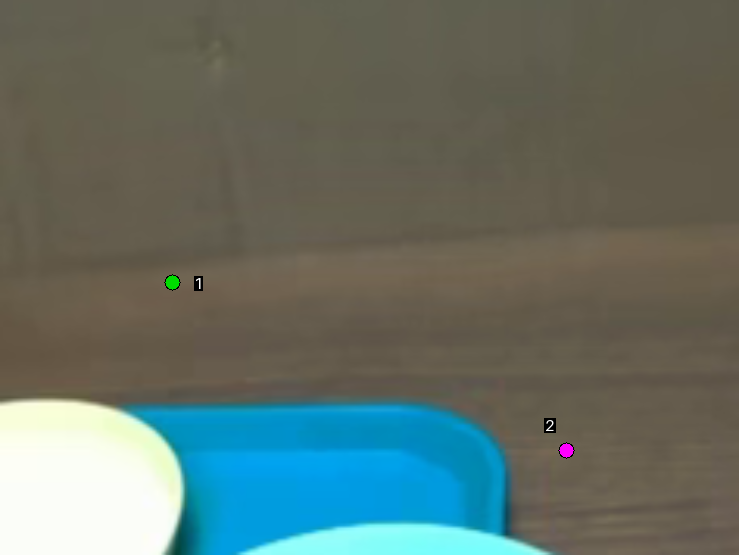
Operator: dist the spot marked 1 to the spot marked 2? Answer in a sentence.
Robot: I get 28.6 cm.
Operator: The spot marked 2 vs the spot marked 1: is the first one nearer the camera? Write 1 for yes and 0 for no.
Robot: 1
